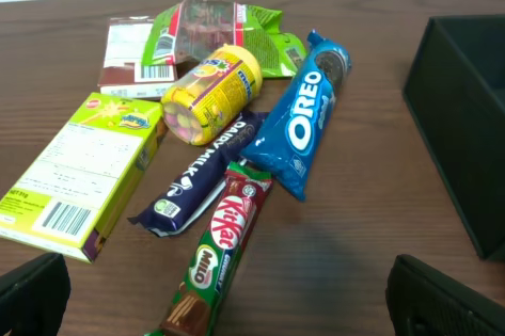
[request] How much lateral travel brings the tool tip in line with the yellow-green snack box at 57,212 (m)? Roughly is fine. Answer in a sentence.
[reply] The off-center distance of the yellow-green snack box at 57,212 from the gripper centerline is 0.12 metres left.
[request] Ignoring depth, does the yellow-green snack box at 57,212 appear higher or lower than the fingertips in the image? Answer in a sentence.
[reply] In the image, the yellow-green snack box at 57,212 appears higher than the fingertips.
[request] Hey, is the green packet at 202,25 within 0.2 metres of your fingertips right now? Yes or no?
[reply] No
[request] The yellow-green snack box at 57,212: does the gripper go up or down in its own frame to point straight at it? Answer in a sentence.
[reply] To aim directly at the yellow-green snack box at 57,212, the end effector must shift, in its own frame, down.
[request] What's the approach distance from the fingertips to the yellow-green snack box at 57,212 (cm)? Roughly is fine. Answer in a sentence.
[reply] The gripper's remaining advance to be level with the yellow-green snack box at 57,212 is 12 centimetres.
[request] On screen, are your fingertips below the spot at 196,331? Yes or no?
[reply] No.
